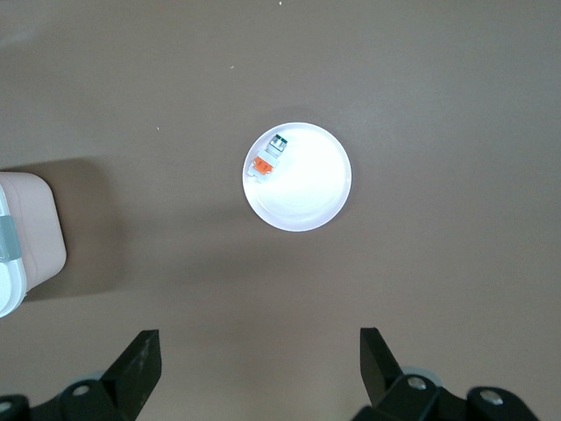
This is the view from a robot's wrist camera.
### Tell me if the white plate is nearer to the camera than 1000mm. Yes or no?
yes

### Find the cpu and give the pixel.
I'd need a view that shows the cpu, and this one doesn't.

